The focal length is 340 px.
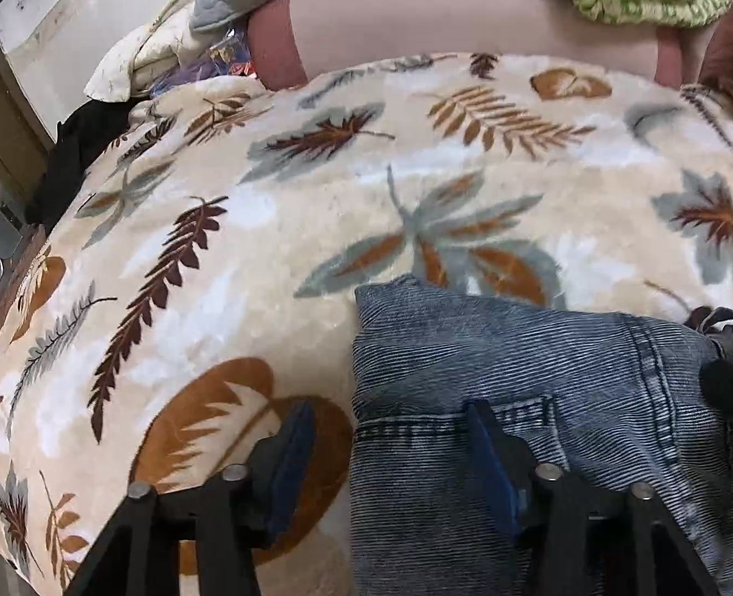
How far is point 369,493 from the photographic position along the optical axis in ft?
0.351

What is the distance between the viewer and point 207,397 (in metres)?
0.168

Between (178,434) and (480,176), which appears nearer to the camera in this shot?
(178,434)

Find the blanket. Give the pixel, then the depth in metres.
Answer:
[224, 285], 0.216 metres

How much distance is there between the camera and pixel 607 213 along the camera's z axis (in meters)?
0.189

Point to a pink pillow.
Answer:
[444,27]

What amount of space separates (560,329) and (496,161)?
0.544 feet

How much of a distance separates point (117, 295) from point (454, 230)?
0.909 feet

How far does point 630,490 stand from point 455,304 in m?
0.106

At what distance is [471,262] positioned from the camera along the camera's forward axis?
190 millimetres

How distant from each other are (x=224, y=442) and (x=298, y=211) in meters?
0.166

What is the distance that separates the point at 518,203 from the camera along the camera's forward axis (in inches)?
8.20

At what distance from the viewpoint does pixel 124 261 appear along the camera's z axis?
0.259 metres

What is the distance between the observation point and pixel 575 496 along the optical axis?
0.189 feet

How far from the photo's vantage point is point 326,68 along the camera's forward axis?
44.3cm

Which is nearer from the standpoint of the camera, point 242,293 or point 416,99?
point 242,293

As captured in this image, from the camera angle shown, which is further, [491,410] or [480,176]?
[480,176]

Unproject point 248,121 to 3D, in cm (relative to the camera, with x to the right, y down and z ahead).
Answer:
(-15.9, -23.6, 38.5)

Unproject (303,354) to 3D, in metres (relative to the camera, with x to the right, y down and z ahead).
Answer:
(-0.034, 0.030, 0.174)
